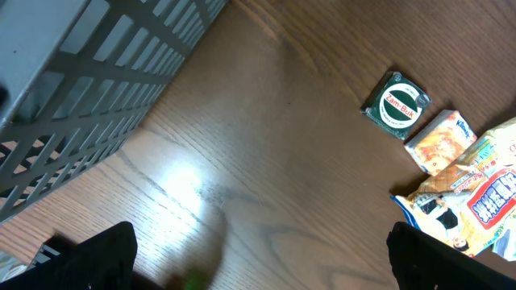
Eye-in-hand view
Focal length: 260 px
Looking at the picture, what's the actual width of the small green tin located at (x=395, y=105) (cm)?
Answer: Approx. 6.4 cm.
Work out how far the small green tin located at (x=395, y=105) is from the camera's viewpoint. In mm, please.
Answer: Approx. 325 mm.
